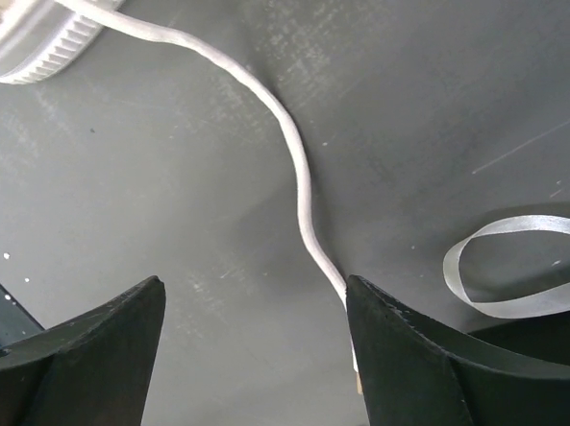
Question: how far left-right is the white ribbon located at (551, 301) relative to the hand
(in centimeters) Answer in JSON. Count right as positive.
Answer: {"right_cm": 11.8}

